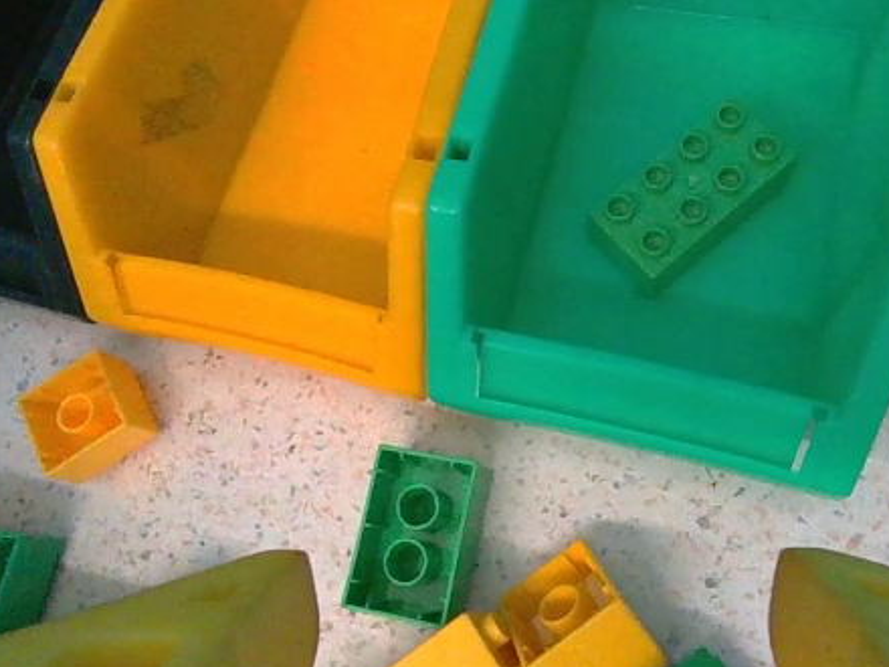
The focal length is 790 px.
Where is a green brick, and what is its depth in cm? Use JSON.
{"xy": [673, 213], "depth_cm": 25.1}
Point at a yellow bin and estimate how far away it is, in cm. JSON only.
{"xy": [241, 128], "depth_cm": 30.2}
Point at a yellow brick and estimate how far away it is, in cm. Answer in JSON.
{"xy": [582, 647], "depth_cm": 20.8}
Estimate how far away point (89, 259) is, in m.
0.24
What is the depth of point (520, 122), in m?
0.23
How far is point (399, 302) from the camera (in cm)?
21.9
